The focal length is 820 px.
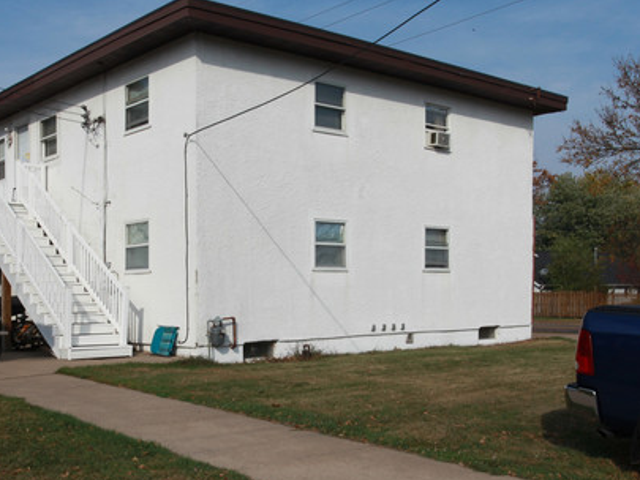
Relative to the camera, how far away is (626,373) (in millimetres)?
6303

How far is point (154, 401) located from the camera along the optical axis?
9.45 m

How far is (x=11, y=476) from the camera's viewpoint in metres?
5.77

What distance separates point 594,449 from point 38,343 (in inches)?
451

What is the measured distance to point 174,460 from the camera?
6.50m

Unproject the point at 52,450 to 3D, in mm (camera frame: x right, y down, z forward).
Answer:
(-2159, 1707, 6559)

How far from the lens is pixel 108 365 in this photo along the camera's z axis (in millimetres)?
12586

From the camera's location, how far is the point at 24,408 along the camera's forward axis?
8460 millimetres

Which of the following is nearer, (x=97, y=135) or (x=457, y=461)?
(x=457, y=461)

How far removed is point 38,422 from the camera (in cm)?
768

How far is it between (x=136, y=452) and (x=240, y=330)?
7574 millimetres

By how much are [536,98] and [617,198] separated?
4745 cm

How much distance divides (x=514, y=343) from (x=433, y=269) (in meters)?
3.01

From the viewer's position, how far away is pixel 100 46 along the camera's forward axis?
14934 millimetres

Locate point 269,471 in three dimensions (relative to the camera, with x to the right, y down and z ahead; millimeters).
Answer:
(-394, 1780, 6387)

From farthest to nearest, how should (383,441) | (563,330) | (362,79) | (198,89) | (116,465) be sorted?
(563,330), (362,79), (198,89), (383,441), (116,465)

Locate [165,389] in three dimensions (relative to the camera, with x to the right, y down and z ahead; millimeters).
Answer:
(-1942, 1870, 10246)

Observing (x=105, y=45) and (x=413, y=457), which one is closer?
(x=413, y=457)

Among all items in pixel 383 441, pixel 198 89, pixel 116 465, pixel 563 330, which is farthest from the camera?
pixel 563 330

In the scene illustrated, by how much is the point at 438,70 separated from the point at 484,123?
8.46 ft

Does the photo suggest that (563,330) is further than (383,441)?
Yes

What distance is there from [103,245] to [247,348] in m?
3.71

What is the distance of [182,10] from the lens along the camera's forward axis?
510 inches
